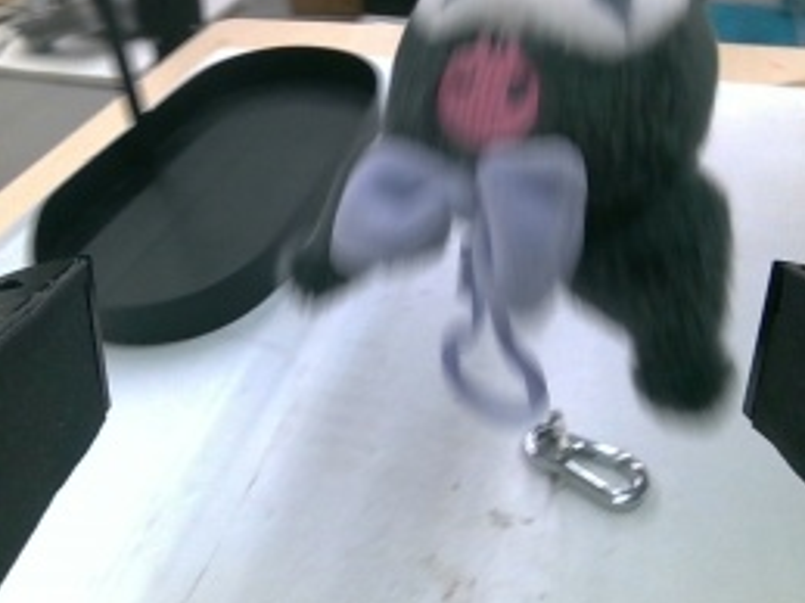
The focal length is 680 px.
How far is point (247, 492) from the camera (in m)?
0.277
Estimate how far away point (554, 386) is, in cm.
30.2
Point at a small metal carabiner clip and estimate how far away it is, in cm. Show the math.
Location: (561, 452)
Opposite edges: (574, 484), (599, 441)
Span in the image = sqrt((599 - 574)**2 + (484 - 441)**2) = 50 px
True span ~ 2.1 cm
Distance = focal length * true span / span in the image = 680 * 2.1 / 50 = 28.6 cm
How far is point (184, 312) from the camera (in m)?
0.333
